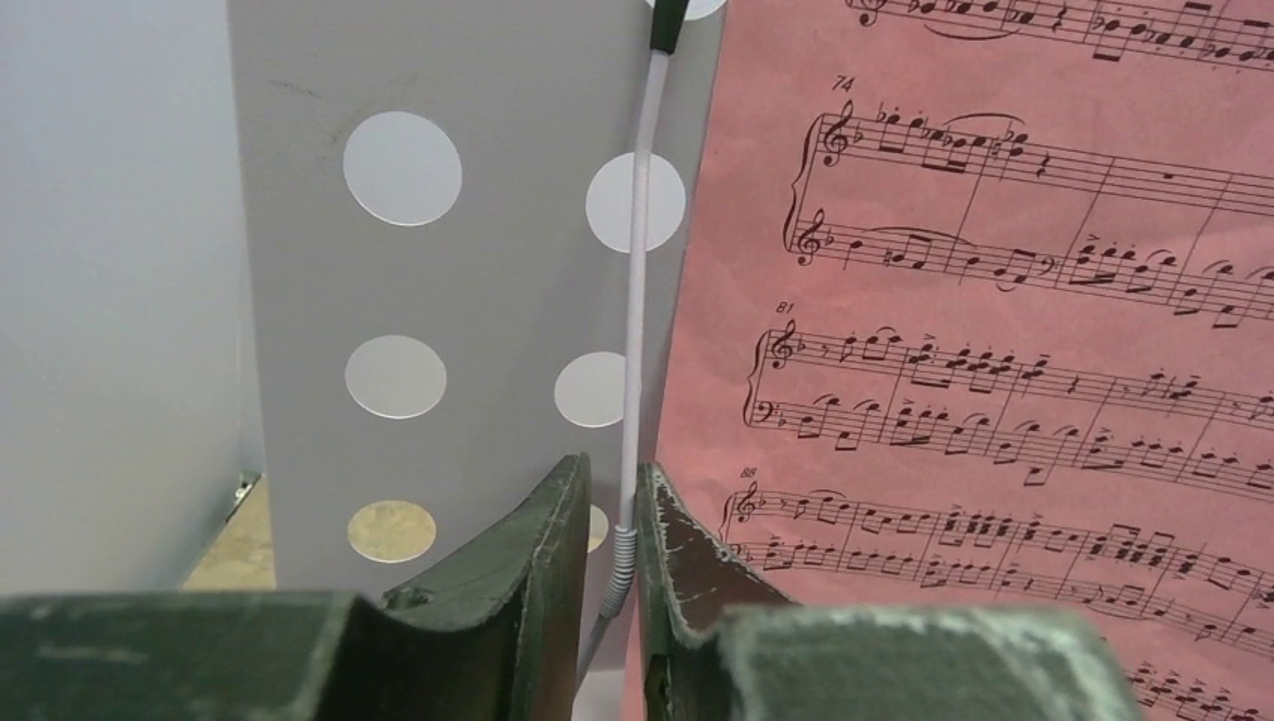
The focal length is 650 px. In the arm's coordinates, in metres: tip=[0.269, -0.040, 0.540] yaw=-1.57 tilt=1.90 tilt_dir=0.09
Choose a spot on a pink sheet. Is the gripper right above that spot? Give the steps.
Pink sheet: pixel (977, 299)
Going straight down, the gripper lands at: (613, 470)
Gap right in the picture ~ 0.068 m
Gap up in the picture ~ 0.016 m
Picture right, in the arm's axes = (cos(yaw), sin(yaw)) = (cos(-1.57), sin(-1.57)) = (0.001, -1.000)
Picture up, in the arm's axes = (-sin(yaw), cos(yaw)) = (1.000, 0.001)
Move = gap right * picture right + gap up * picture up = 0.068 * (0.001, -1.000) + 0.016 * (1.000, 0.001) = (0.016, -0.068) m
New position = tip + move = (0.269, -0.040) + (0.016, -0.068) = (0.285, -0.108) m
Length of the move = sqrt(0.016**2 + (-0.068)**2) = 0.070 m
Lined up (within 0.02 m)? 0.070 >= 0.02, so no
